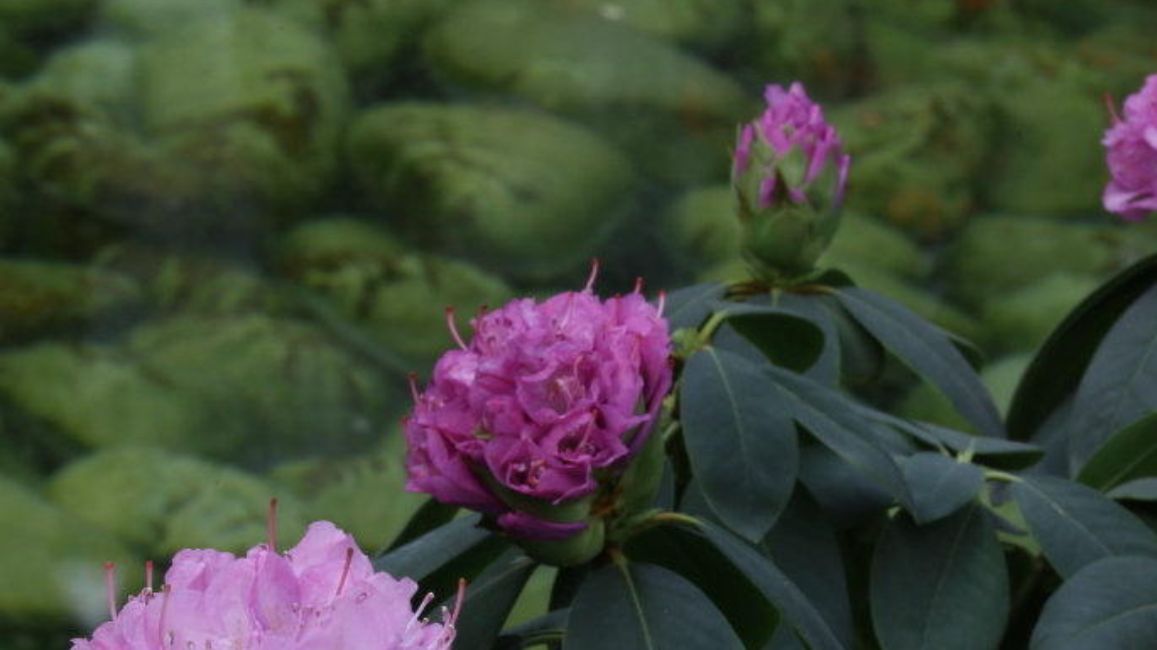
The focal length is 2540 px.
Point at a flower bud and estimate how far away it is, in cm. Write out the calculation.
Pixel: (787, 186)
Endpoints: (782, 279), (794, 83)
Apparent size = √((794 - 782)² + (279 - 83)²) = 196 px
Actual size ≈ 8.2 cm
Distance from the camera = focal length · actual size / apparent size = 2540 · 8.2 / 196 = 106.3 cm
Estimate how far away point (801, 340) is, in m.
0.966
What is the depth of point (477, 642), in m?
0.877
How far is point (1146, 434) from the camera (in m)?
1.050
